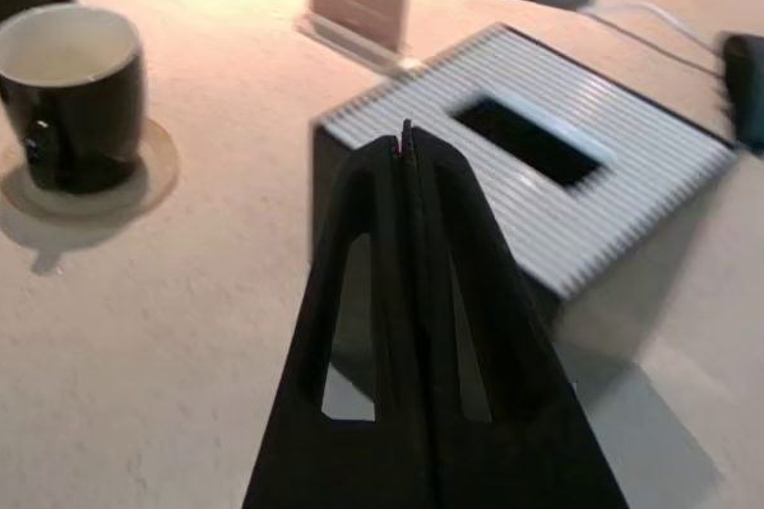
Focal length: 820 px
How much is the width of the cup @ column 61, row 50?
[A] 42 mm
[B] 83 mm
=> B
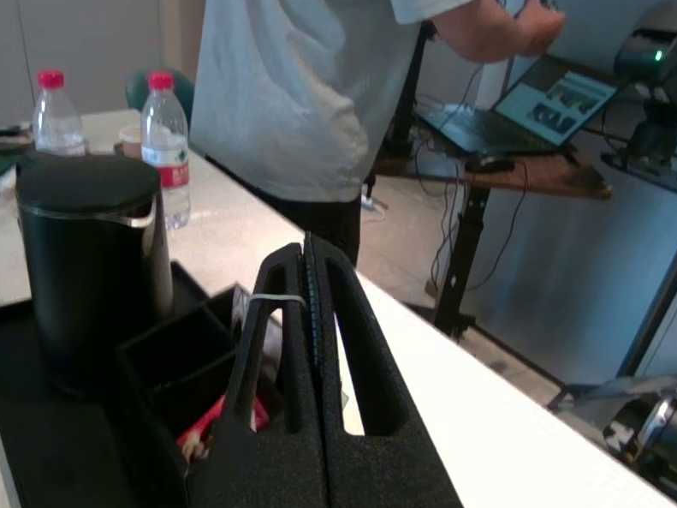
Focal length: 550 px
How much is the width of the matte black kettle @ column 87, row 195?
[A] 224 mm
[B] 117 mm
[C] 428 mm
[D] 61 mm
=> B
